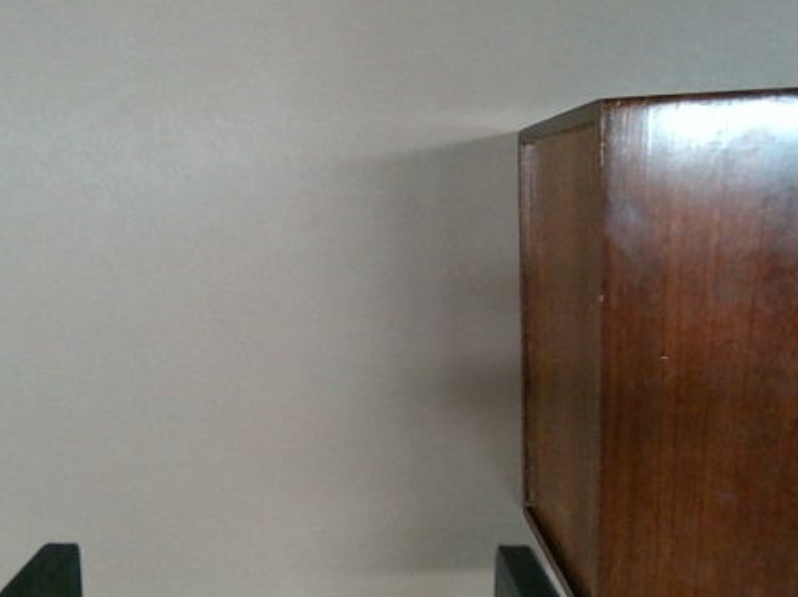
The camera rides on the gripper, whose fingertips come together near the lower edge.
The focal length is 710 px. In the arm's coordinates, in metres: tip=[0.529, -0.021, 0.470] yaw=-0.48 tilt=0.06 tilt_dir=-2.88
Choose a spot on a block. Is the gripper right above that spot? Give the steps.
Block: pixel (716, 237)
Where the gripper would land: (343, 318)
Offset right in the image ~ 0.222 m
Offset up in the image ~ 0.072 m
Image right, in the arm's axes = (cos(yaw), sin(yaw)) = (cos(-0.48), sin(-0.48)) = (0.887, -0.462)
Image up, in the arm's axes = (-sin(yaw), cos(yaw)) = (0.462, 0.887)
Move = offset right * image right + offset up * image up = 0.222 * (0.887, -0.462) + 0.072 * (0.462, 0.887) = (0.230, -0.039) m
New position = tip + move = (0.529, -0.021) + (0.230, -0.039) = (0.759, -0.060) m
Length of the move = sqrt(0.230**2 + (-0.039)**2) = 0.233 m
Lined up (within 0.02 m)? 0.233 >= 0.02, so no
